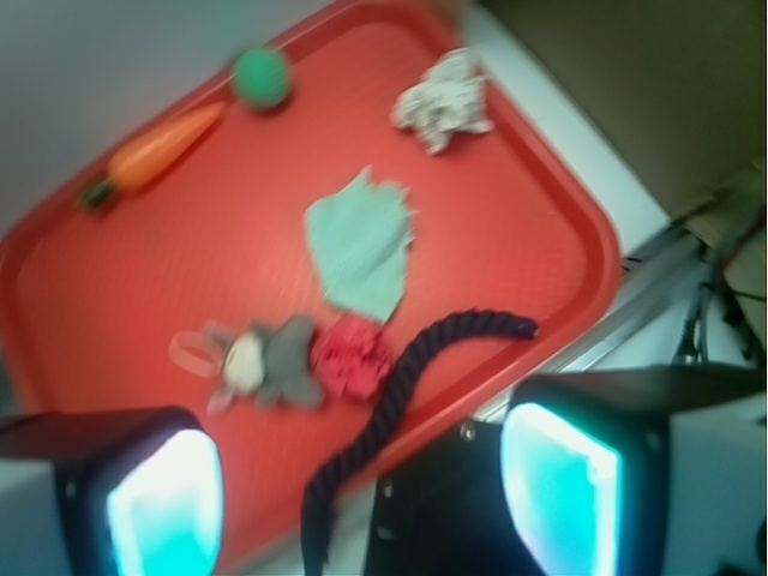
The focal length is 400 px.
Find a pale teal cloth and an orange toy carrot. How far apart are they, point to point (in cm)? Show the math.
Pale teal cloth: pixel (358, 227), depth ≈ 25.9 cm
Orange toy carrot: pixel (139, 161), depth ≈ 29.1 cm
Difference across the image ≈ 17.6 cm
Depth difference = 29.1 − 25.9 = 3.2 cm
Distance = √(difference across the image² + depth difference²) = √(17.6² + 3.2²) = 17.9 cm
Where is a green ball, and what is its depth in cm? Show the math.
Pixel: (262, 69)
Edges: (261, 49), (261, 108)
Size in the image = 108 − 49 = 59 px
Actual size ≈ 4.3 cm
Distance = focal length × actual size ÷ size in the image = 400 × 4.3 ÷ 59 = 29.2 cm
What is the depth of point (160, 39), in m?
0.262
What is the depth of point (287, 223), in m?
0.287
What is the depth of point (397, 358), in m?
0.262
